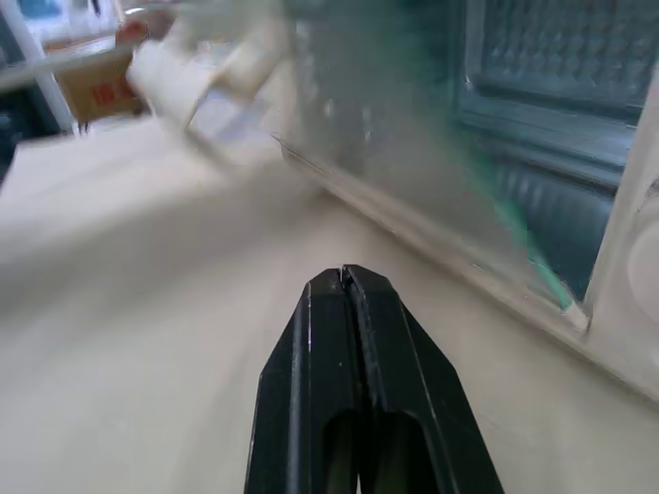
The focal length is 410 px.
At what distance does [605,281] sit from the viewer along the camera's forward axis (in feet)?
0.46

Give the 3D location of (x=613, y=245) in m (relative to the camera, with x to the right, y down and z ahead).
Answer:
(0.095, 0.000, 0.132)

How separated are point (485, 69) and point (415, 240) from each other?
0.741 feet

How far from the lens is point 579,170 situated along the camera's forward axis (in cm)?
28.7

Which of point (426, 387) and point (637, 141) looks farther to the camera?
point (637, 141)

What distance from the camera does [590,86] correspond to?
0.30 meters

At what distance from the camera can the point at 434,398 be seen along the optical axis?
59 millimetres

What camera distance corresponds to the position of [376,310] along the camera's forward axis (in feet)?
0.23

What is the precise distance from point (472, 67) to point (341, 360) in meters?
0.38

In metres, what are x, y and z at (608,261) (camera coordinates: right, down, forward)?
(0.096, 0.005, 0.136)

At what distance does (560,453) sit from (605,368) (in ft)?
0.12

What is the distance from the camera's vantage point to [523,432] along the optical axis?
155 millimetres

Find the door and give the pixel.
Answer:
(411, 175)

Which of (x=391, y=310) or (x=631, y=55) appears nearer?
(x=391, y=310)

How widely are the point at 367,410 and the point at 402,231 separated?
0.601ft

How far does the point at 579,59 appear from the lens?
0.30 meters

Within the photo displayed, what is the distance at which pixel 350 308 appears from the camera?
0.07 meters

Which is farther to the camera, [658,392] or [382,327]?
[658,392]
